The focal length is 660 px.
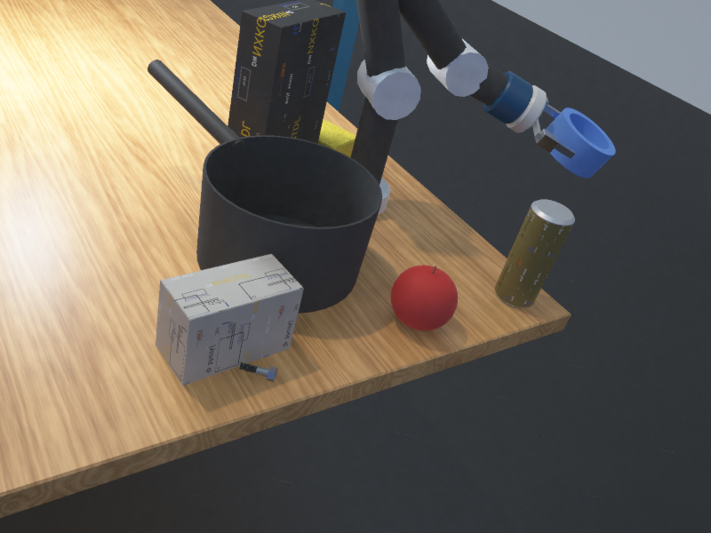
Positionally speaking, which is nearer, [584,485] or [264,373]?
[264,373]

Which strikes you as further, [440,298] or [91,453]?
[440,298]

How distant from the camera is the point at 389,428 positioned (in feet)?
5.550

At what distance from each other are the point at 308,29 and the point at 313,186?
194 millimetres

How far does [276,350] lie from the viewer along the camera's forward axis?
66.3 cm

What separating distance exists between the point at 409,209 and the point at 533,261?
24.3 cm

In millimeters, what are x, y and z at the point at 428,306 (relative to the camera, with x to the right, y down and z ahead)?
(79, 42, 704)

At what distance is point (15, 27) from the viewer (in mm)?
1176

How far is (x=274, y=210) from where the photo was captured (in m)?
0.861

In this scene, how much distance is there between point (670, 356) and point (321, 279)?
1.914 meters

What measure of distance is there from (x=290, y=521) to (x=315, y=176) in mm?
890

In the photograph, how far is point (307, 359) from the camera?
66.9 centimetres

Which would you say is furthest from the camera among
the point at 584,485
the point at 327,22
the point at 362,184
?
the point at 584,485

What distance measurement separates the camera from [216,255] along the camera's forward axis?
0.703m

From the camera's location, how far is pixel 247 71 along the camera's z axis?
817 mm

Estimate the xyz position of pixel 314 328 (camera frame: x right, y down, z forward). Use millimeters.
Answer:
(-45, 67, 710)

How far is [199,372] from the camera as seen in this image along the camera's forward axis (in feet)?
1.993
